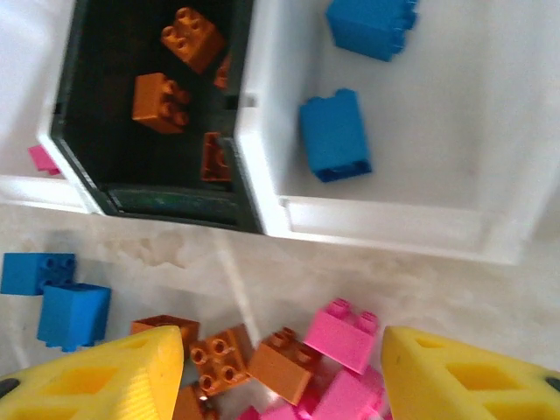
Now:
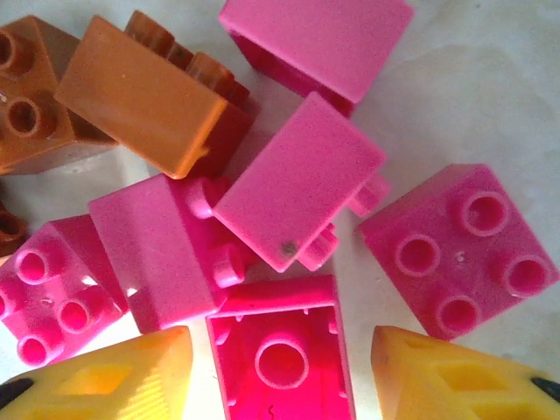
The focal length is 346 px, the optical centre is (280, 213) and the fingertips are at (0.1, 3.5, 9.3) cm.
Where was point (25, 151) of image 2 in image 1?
[228, 387]
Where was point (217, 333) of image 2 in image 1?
out of view
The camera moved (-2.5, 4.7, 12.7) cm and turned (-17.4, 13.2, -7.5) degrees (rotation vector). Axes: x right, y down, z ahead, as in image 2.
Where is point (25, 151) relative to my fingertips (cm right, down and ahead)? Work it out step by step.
Same point in image 1: (228, 387)
Lens distortion: small
Without the rotation = (228, 387) rotated by (17.4, -13.2, 7.5) degrees = (136, 264)
Disparity in y = 264 - 151 = 113 px
Pixels from centre = 264 - 213 = 51 px
Depth = (focal length * move down - pixels from centre * move ahead) / disparity = (346 * 4.7 - 51 * 12.7) / 113 = (1626.2 - 647.7) / 113 = 978.5 / 113 = 8.7 cm
Right of the camera = (x - centre x) * depth / focal length = (25 - 280) * 8.7 / 346 = -6.4 cm
Down from the camera = (y - centre y) * depth / focal length = (151 - 213) * 8.7 / 346 = -1.6 cm
From the fingertips = (right, down, depth) - fingertips = (-6.4, -1.6, 8.7) - (0.1, 3.5, 9.3) = (-6.5, -5.1, -0.6) cm
Would the fingertips close on that exact spot? no
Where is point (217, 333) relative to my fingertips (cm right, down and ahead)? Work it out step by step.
Same point in image 1: out of view, so can't triangulate
Estimated depth: about 8.2 cm
Right of the camera = (x - centre x) * depth / focal length = (217 - 280) * 8.2 / 346 = -1.5 cm
Down from the camera = (y - centre y) * depth / focal length = (333 - 213) * 8.2 / 346 = 2.8 cm
From the fingertips = (right, down, depth) - fingertips = (-1.5, 2.8, 8.2) - (0.1, 3.5, 9.3) = (-1.6, -0.7, -1.1) cm
Would the fingertips close on that exact spot? maybe
